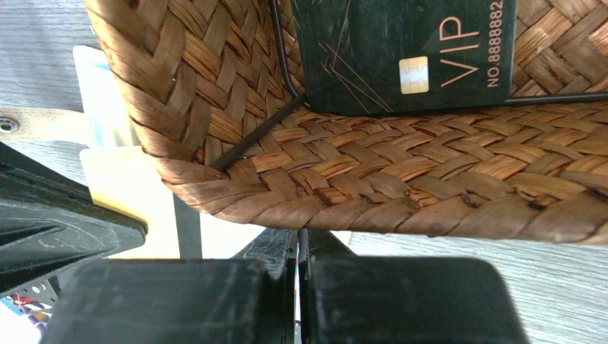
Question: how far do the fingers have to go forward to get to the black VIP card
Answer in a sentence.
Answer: The axial distance from the jaws to the black VIP card is 8 mm.

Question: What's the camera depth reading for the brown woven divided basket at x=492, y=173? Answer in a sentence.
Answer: The brown woven divided basket at x=492, y=173 appears at a camera distance of 61 mm.

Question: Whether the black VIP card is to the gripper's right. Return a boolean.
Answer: True

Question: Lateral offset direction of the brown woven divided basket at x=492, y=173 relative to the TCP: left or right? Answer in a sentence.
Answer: The brown woven divided basket at x=492, y=173 lies to the gripper's right.

